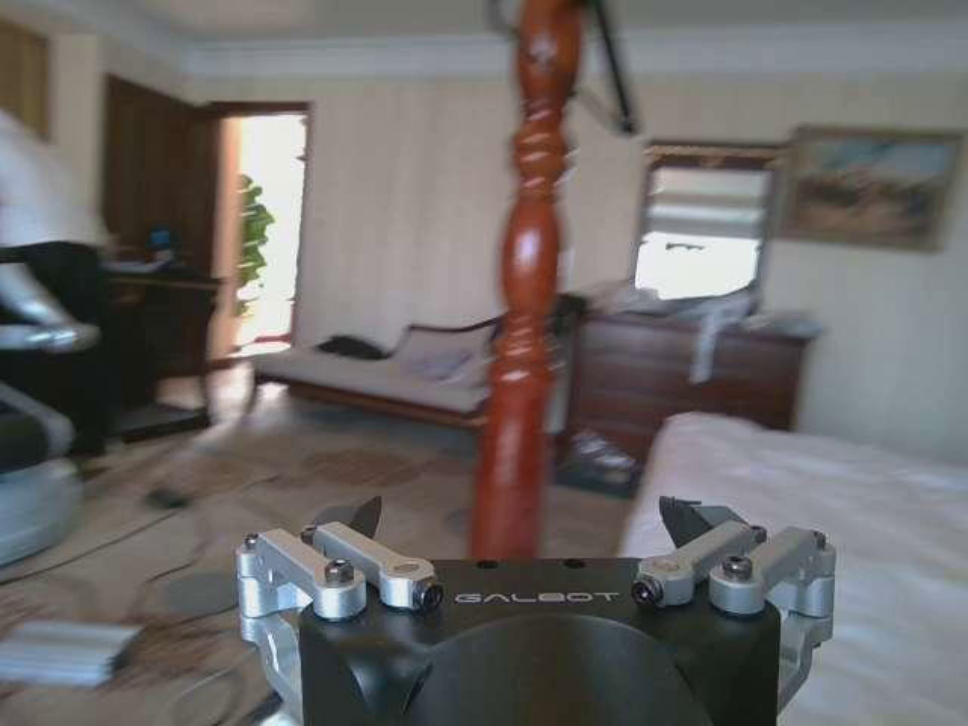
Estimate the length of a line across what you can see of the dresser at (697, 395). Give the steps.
Real size ≈ 111.6 cm
Endpoints: (571, 378), (795, 409)
Size in pixels = √((795 − 571)² + (409 − 378)²) = 226 px
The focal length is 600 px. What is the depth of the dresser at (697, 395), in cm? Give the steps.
Distance from the camera = focal length × real size / size in pixels = 600 × 111.6 / 226 = 296.3 cm
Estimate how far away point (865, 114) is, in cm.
310.5
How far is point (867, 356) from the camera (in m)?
3.197
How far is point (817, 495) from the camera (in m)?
1.060
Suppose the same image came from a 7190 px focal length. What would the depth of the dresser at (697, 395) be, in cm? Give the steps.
Distance from the camera = focal length × real size / size in pixels = 7190 × 111.6 / 226 = 3550.5 cm
